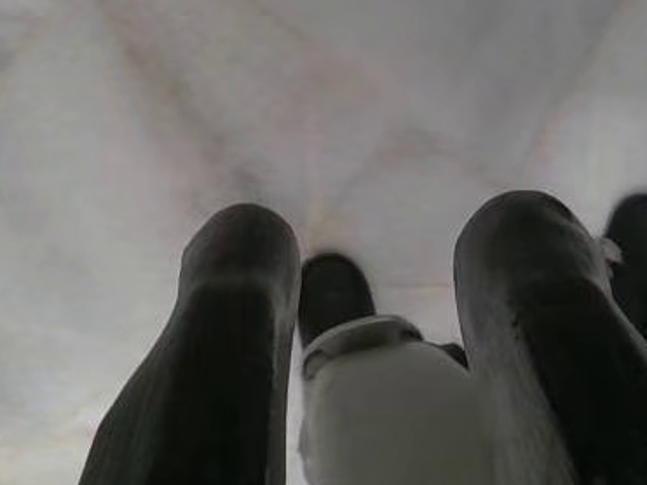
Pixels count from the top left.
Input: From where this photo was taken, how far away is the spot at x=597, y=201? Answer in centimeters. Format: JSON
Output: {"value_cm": 60.5}
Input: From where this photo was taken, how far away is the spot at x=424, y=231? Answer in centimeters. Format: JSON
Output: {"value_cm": 60.4}
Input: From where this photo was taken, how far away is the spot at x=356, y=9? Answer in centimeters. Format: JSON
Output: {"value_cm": 57.6}
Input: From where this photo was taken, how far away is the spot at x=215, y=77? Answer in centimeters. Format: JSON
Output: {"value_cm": 58.1}
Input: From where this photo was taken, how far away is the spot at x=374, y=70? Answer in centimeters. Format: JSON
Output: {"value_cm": 58.4}
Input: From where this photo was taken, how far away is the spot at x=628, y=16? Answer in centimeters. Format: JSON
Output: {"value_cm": 58.3}
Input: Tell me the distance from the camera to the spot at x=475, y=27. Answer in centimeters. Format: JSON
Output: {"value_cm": 58.1}
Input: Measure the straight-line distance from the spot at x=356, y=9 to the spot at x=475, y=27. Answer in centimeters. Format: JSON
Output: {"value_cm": 10.2}
